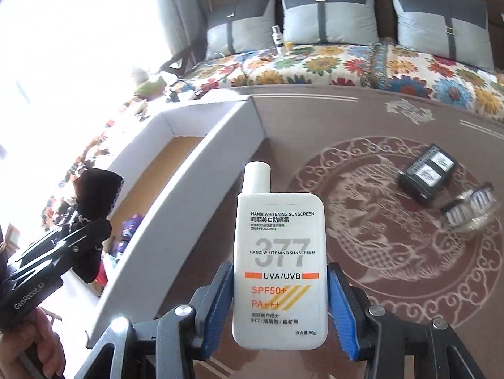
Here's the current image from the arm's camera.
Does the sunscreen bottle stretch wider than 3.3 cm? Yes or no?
Yes
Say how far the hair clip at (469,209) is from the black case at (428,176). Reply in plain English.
A string stretched from the hair clip to the black case would measure 7.8 cm.
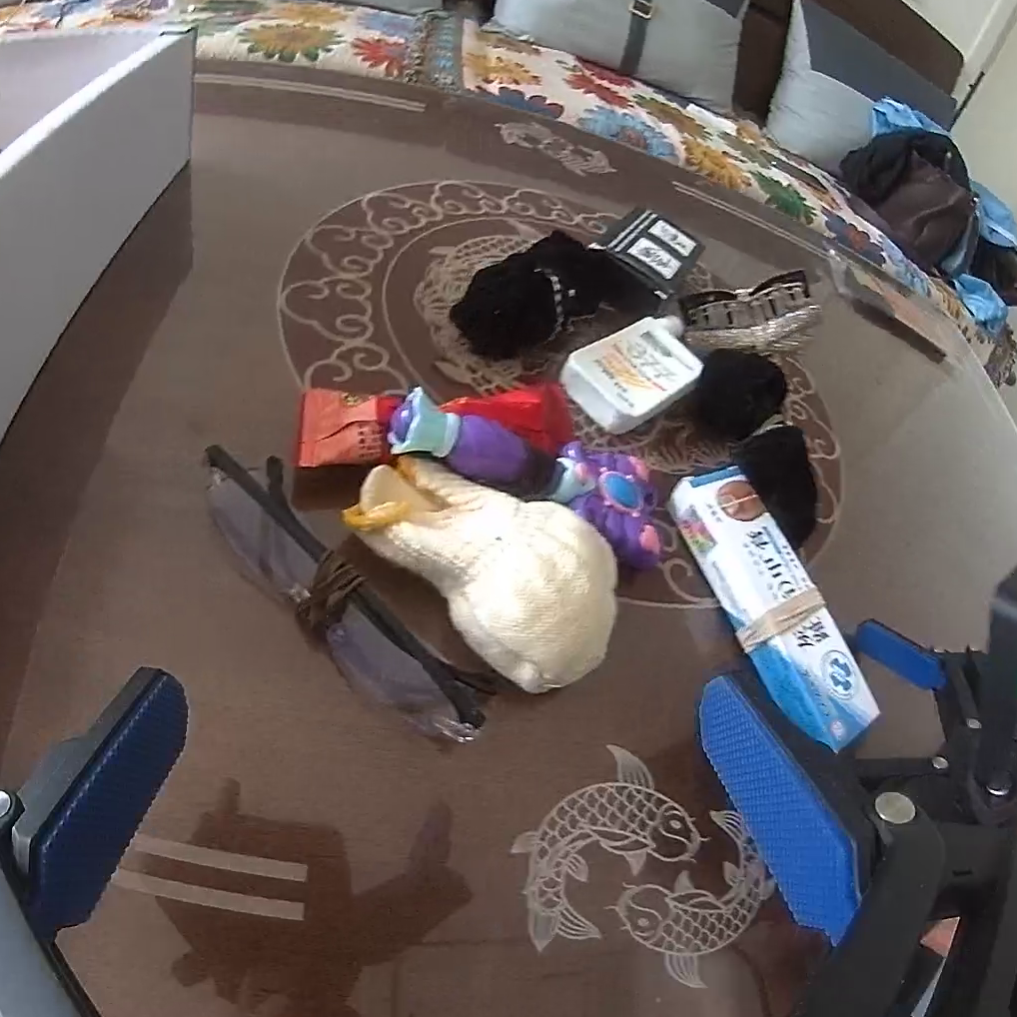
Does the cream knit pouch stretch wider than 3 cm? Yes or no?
Yes
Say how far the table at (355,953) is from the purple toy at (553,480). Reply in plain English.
A string stretched from the table to the purple toy would measure 18.6 cm.
